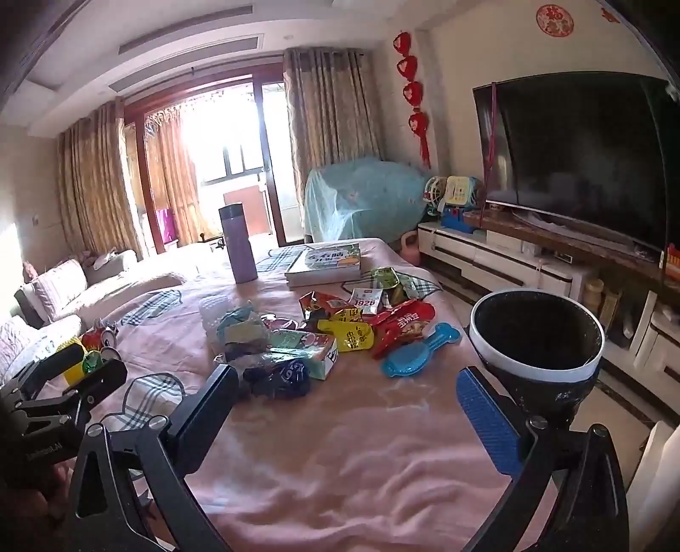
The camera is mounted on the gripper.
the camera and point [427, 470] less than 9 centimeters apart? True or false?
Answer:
false
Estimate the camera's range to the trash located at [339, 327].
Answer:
32.1 centimeters
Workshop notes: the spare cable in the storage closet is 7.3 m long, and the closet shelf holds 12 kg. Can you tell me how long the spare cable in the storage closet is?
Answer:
The spare cable is 7.3 m long.
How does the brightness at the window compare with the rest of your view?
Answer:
The window is very bright and washed out, while the rest of the room is dimmer.
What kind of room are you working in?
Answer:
A living room
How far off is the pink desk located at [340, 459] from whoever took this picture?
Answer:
19.0 centimeters
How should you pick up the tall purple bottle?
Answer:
Grip its sides and keep it upright
